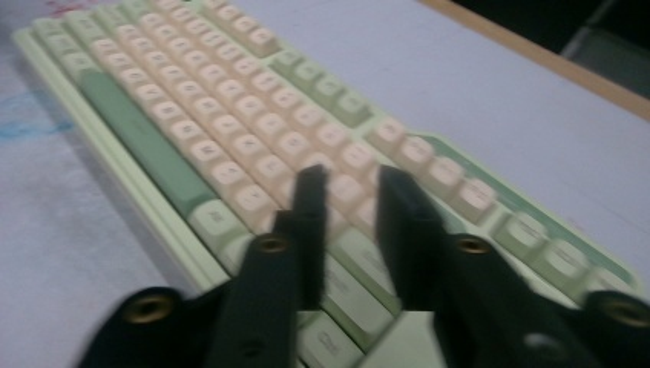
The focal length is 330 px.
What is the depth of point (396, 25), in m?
0.350
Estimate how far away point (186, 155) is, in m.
0.170
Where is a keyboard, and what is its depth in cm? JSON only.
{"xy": [209, 111], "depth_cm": 18.5}
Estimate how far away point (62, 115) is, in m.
0.207
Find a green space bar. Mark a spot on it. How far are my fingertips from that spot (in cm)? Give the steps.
Where the fingertips would meet: pixel (350, 203), depth ≈ 11.2 cm
Green space bar: pixel (177, 180), depth ≈ 15.6 cm
Ahead = object depth − fingertip depth = 15.6 − 11.2 = 4.4 cm
Right of the fingertips ≈ -7.8 cm
Down from the fingertips ≈ -0.8 cm
Distance = √(ahead² + right² + down²) = √(4.4² + (-7.8)² + (-0.8)²) = 9.0 cm
